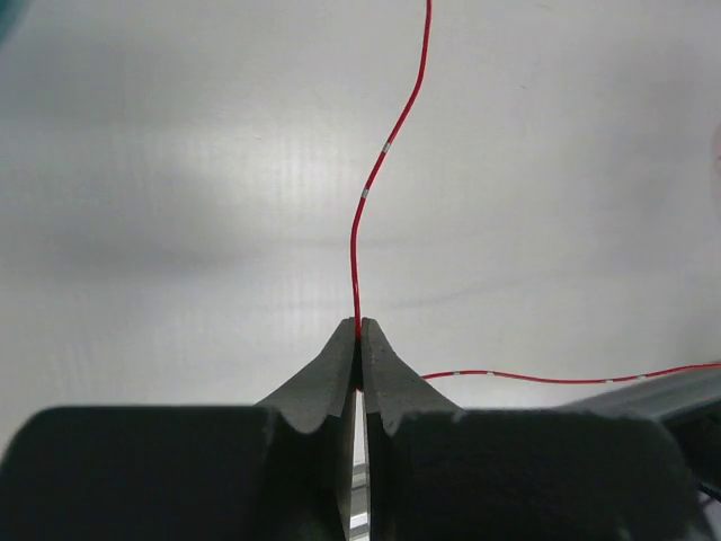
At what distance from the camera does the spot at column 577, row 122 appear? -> The spot at column 577, row 122 sits about 26.1 centimeters away.
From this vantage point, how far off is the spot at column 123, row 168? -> I'd estimate 18.7 centimeters.
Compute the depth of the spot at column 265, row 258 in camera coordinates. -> It's 21.9 centimeters away.
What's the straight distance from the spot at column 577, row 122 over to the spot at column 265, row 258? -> 20.2 centimeters
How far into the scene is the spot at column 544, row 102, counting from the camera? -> I'd say 25.2 centimeters.
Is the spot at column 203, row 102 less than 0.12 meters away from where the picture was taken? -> nope
